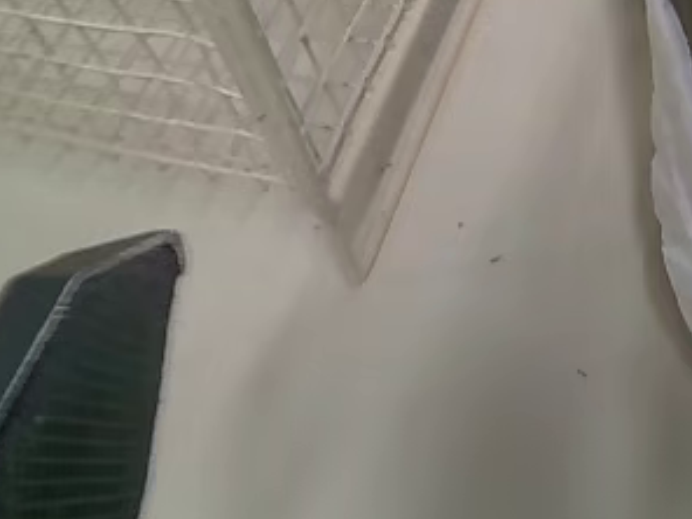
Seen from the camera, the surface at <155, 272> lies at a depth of 0.097 m.
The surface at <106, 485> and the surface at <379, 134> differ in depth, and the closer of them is the surface at <106, 485>.
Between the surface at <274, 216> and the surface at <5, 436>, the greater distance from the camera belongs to the surface at <274, 216>.
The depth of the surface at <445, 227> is 0.209 m.
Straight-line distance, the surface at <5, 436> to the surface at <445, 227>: 0.152 m.
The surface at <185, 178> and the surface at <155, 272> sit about 0.142 m from each other.
